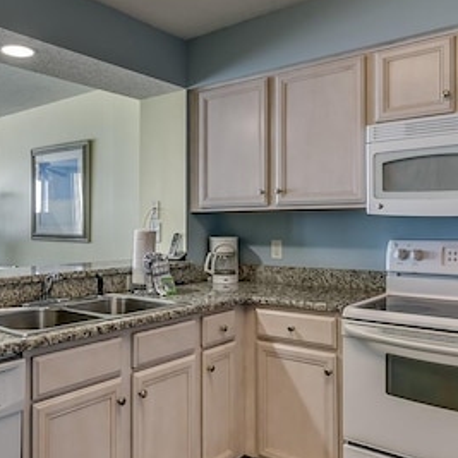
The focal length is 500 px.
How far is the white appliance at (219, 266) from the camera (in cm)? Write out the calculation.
Edges: (221, 236), (221, 290)
Real size ≈ 29.9 cm
Size in the image = 290 - 236 = 54 px
Distance from the camera = focal length × real size / size in the image = 500 × 29.9 / 54 = 276.9 cm
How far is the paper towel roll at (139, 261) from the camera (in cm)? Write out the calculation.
Edges: (145, 228), (141, 288)
Real size ≈ 30.4 cm
Size in the image = √((145 - 141)² + (288 - 228)²) = 60 px
Distance from the camera = focal length × real size / size in the image = 500 × 30.4 / 60 = 253.3 cm
